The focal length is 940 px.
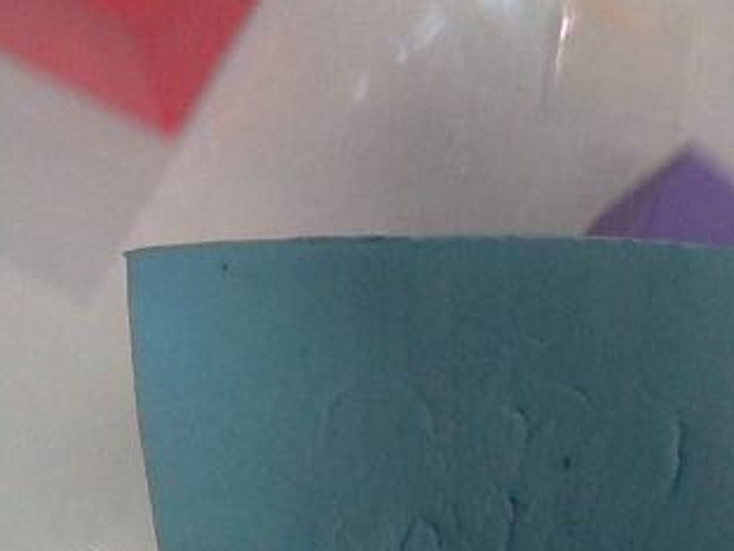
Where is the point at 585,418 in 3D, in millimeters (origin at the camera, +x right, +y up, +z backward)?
(17, -11, -73)

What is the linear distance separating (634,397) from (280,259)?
0.030 metres

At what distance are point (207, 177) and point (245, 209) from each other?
0.013m

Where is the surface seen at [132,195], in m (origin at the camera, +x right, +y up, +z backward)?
(-0.058, 0.020, -0.235)

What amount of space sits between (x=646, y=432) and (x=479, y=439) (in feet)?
0.044

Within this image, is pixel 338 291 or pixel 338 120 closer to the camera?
pixel 338 291

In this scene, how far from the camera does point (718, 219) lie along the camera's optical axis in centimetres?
18.2

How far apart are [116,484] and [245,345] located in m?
0.163

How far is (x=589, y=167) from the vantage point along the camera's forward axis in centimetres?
24.9

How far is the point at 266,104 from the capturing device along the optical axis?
24.4 centimetres

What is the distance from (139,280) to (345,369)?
18 mm

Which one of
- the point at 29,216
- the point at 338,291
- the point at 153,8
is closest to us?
the point at 338,291

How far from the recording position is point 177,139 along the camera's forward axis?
0.240 m

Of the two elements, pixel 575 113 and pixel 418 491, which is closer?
pixel 418 491

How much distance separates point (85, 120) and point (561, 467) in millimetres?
194

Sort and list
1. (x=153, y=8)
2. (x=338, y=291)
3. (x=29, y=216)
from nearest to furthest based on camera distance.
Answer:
1. (x=338, y=291)
2. (x=153, y=8)
3. (x=29, y=216)

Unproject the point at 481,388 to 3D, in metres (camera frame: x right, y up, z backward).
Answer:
(0.009, -0.009, -0.072)

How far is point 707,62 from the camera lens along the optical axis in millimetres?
259

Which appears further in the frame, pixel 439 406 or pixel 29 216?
pixel 29 216

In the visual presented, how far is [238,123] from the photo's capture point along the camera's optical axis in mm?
242

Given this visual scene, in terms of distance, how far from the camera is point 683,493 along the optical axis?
74mm

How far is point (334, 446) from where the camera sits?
0.237 feet

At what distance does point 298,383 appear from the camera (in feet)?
0.237
